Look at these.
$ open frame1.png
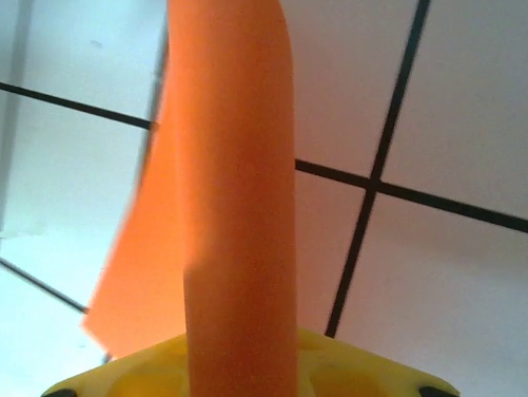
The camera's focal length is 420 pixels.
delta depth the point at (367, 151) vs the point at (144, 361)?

73 mm

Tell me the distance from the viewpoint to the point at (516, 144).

128 mm

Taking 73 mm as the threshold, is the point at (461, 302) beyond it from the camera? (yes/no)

yes

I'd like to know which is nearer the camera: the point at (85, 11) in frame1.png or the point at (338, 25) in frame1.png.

the point at (338, 25) in frame1.png

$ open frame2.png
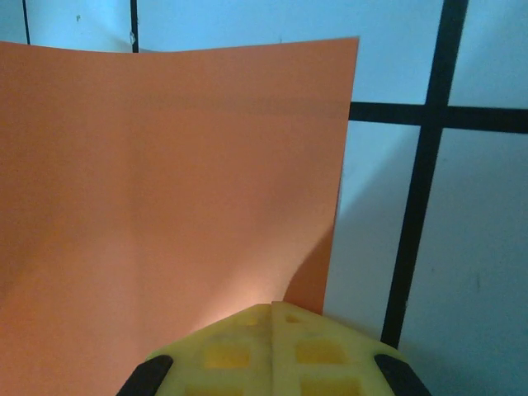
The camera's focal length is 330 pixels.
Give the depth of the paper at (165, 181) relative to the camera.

110 mm

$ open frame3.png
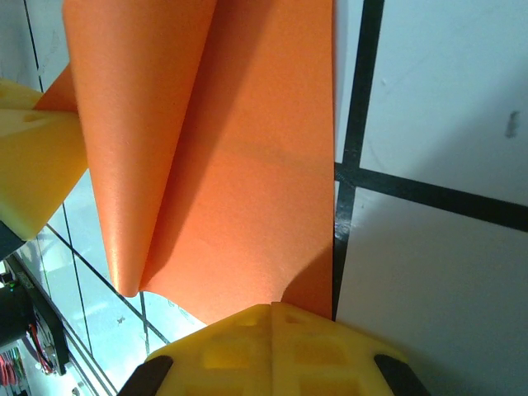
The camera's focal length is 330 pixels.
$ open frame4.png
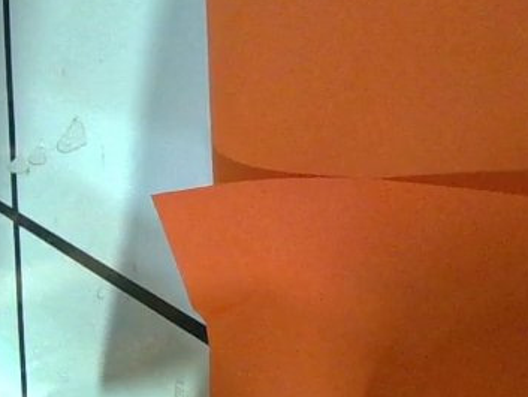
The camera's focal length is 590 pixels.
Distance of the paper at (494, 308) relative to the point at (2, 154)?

157 mm

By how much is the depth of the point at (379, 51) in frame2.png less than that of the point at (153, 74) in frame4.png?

57 mm

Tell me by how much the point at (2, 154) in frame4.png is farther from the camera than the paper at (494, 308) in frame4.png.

116 mm

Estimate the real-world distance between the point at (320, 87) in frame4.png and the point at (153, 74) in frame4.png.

46 mm

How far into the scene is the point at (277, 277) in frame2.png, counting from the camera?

92 mm

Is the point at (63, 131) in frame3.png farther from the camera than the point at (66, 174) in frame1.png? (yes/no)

no

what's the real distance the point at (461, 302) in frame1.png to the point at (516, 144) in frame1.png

51 mm

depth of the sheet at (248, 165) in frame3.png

86 mm

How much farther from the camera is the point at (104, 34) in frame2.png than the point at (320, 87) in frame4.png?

37 mm

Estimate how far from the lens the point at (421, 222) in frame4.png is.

76 mm

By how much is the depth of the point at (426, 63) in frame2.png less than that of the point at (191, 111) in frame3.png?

33 mm

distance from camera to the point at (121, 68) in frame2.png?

111 mm

